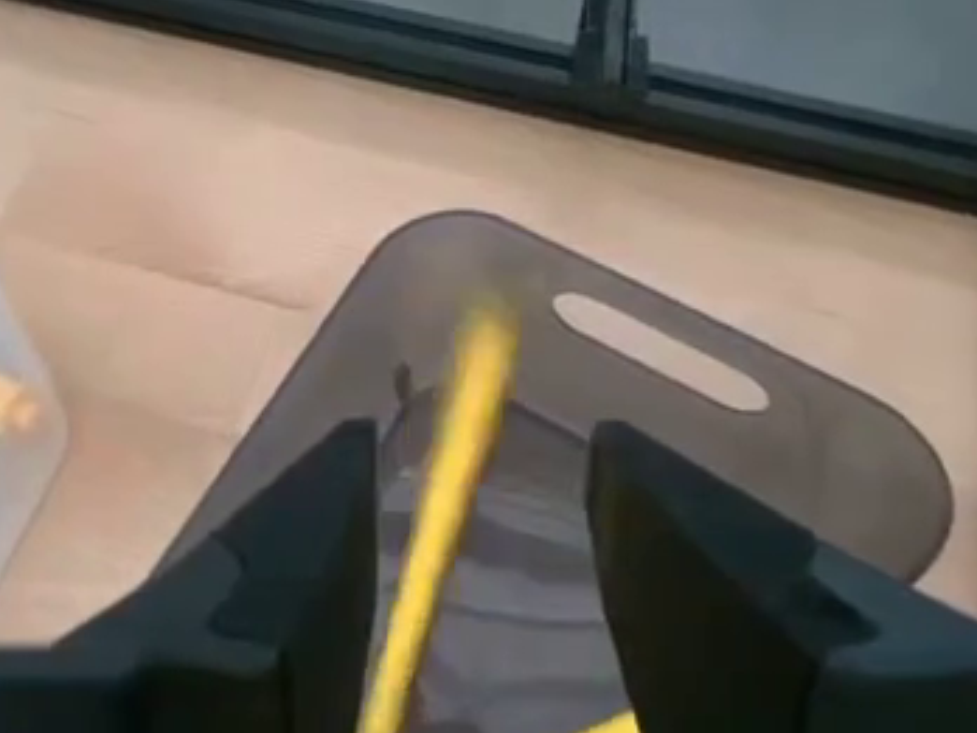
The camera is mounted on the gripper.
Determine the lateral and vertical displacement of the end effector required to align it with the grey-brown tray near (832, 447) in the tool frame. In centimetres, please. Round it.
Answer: 10 cm to the right, 6 cm down
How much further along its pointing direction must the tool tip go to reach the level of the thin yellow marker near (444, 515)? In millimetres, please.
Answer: 148 mm
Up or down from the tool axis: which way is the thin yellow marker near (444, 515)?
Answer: down
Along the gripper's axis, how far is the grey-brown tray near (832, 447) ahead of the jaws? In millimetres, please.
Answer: 110 mm
